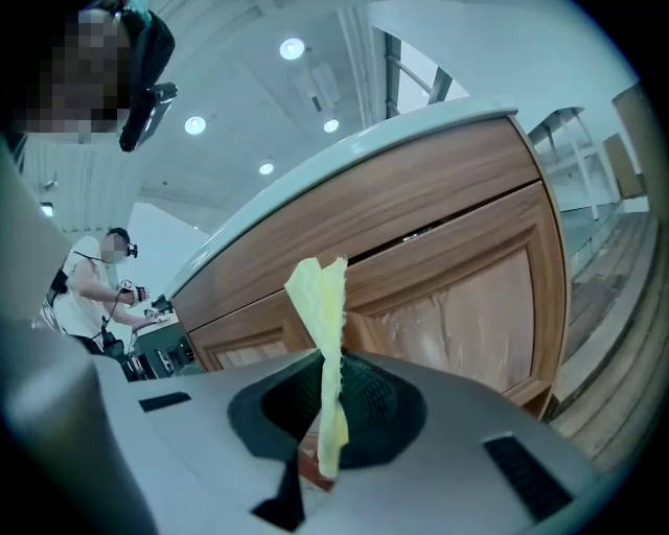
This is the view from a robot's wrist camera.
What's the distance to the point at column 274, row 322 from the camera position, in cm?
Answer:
15.9
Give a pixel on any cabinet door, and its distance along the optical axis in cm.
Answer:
column 471, row 304, 11.1 cm
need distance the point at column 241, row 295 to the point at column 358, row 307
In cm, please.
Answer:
13.0
